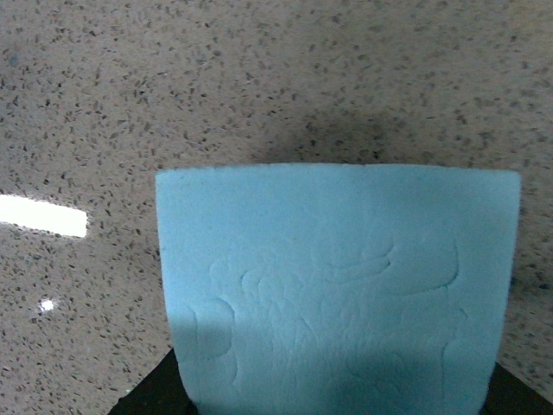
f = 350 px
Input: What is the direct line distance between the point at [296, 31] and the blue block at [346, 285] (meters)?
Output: 0.10 m
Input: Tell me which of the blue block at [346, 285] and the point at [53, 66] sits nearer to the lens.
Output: The blue block at [346, 285] sits closer.
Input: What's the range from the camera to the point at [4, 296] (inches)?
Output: Roughly 6 in.
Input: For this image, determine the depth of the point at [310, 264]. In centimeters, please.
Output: It's roughly 6 cm from the lens.
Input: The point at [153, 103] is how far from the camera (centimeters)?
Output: 13 cm.
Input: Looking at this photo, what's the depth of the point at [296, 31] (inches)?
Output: That's 5 in.
